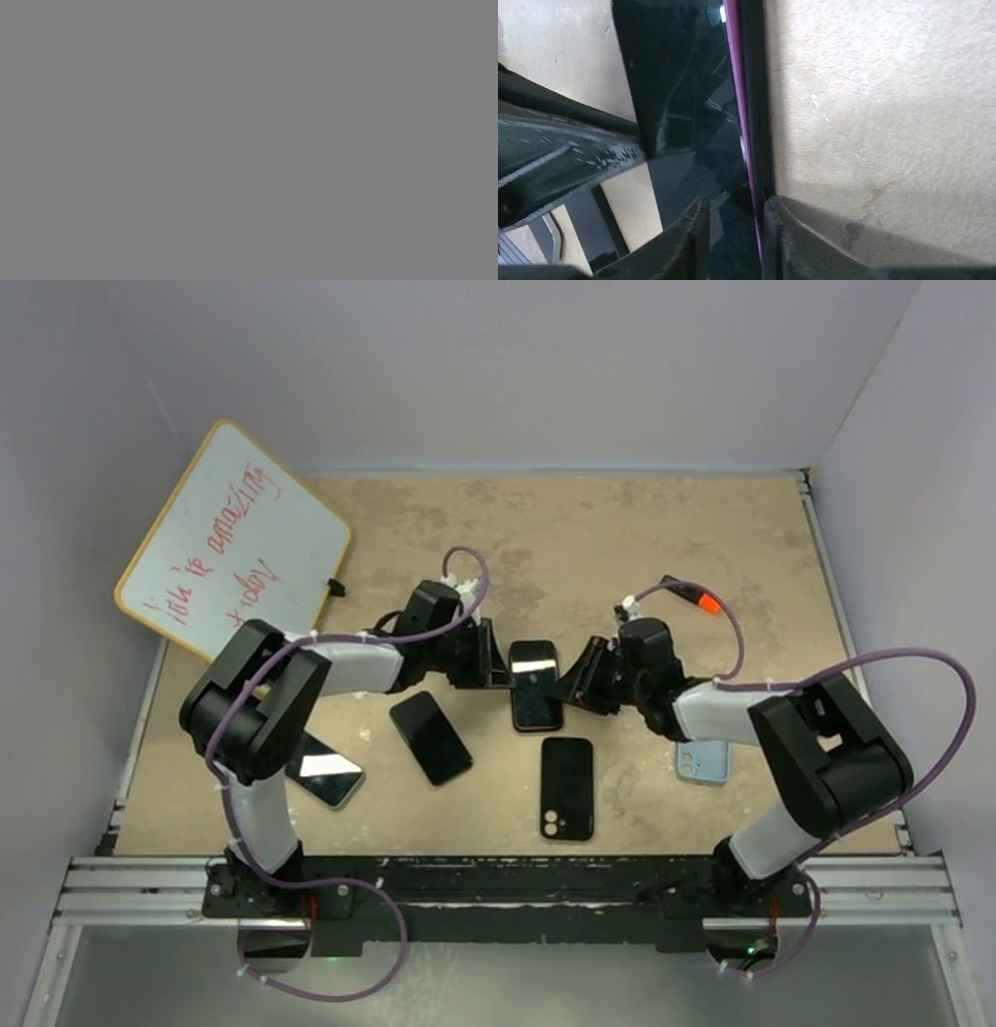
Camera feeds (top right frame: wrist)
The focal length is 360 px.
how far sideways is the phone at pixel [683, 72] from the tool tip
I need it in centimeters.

2.2 centimeters left

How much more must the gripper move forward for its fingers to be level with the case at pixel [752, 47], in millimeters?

Approx. 34 millimeters

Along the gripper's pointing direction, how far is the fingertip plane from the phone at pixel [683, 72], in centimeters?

Approx. 3.9 centimeters

